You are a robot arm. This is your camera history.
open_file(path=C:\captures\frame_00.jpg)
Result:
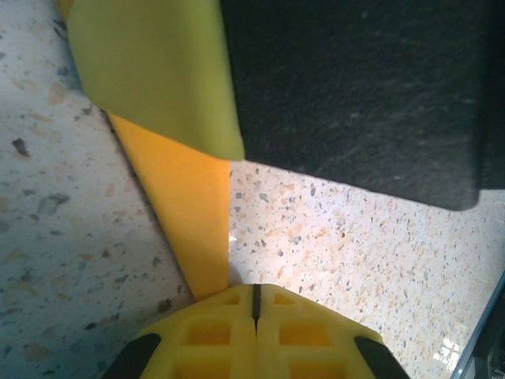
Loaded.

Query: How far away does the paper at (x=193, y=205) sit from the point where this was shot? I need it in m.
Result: 0.074 m
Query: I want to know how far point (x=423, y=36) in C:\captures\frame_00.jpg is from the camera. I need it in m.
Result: 0.033 m
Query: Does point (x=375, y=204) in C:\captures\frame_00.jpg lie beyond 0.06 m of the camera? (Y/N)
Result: Y
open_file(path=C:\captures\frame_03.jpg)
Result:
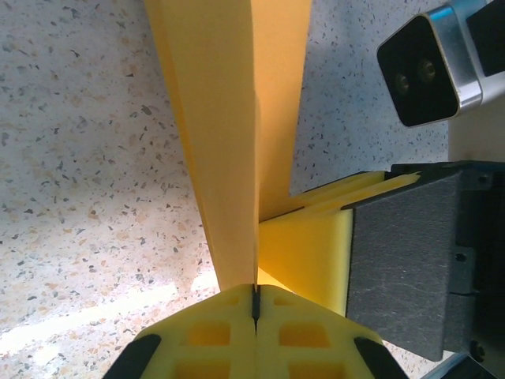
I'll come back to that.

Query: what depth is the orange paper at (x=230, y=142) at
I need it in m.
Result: 0.107 m
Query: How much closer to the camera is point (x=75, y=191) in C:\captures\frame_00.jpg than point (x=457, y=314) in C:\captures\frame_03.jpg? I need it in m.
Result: 0.033 m
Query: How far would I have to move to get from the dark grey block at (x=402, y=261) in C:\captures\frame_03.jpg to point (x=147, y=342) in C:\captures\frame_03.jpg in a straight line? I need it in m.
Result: 0.076 m
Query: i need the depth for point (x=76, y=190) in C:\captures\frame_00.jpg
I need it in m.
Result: 0.065 m
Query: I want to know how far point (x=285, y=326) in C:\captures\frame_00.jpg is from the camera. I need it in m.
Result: 0.070 m
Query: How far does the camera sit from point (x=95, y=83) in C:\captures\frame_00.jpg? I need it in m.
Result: 0.056 m
